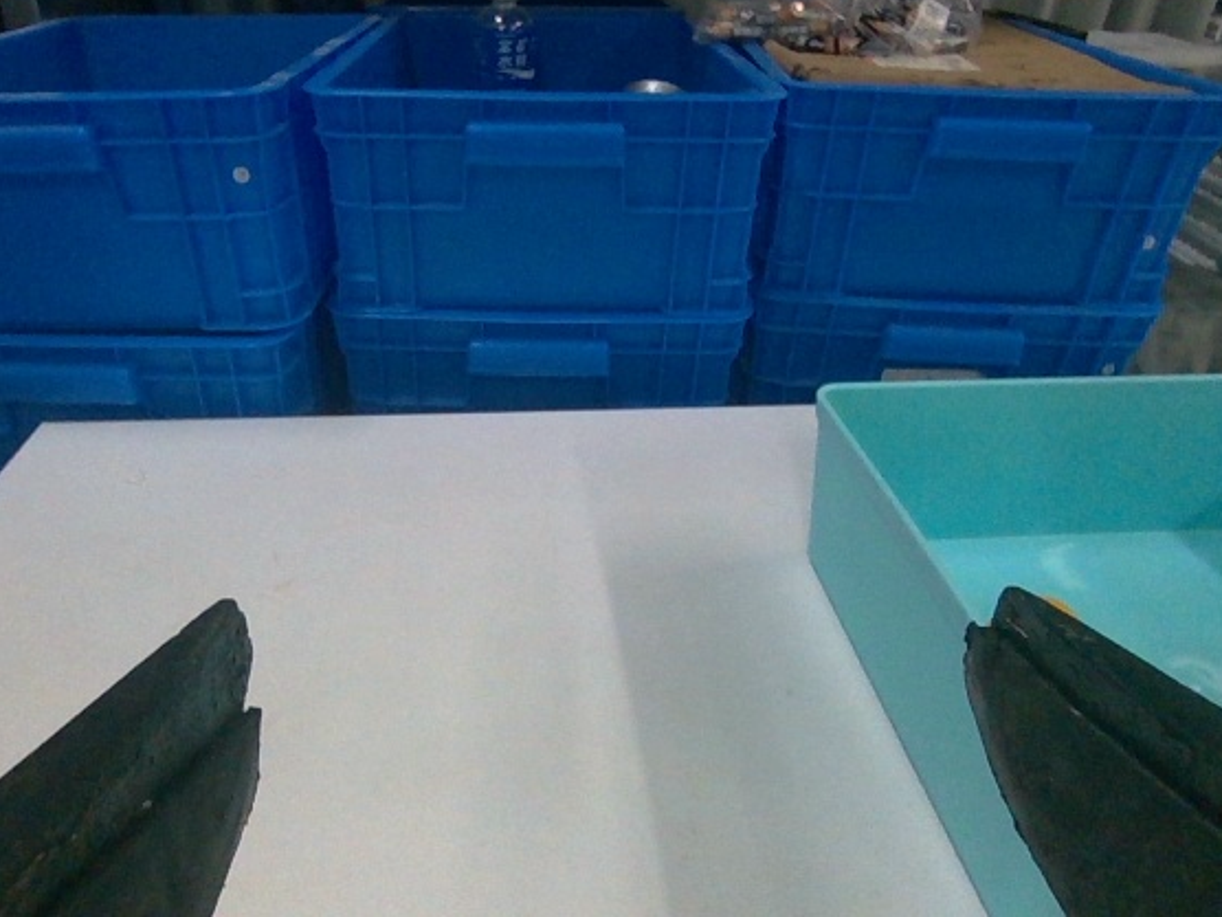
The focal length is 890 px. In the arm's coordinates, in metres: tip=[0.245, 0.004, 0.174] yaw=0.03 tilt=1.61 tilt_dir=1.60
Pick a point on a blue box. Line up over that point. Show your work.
Blue box: at (878, 522)
Going straight down, the gripper lands: below the picture
Offset right in the picture ≈ 0.139 m
Offset up in the picture ≈ 0.241 m
Picture right, in the arm's axes = (cos(yaw), sin(yaw)) = (cos(0.03), sin(0.03)) = (1.000, 0.030)
Picture up, in the arm's axes = (-sin(yaw), cos(yaw)) = (-0.030, 1.000)
Move = offset right * picture right + offset up * picture up = 0.139 * (1.000, 0.030) + 0.241 * (-0.030, 1.000) = (0.132, 0.245) m
New position = tip + move = (0.245, 0.004) + (0.132, 0.245) = (0.377, 0.249) m
Distance to move = sqrt(0.132^2 + 0.245^2) = 0.278 m
Lined up before the move (within 0.02 m)? 0.278 >= 0.02, so no
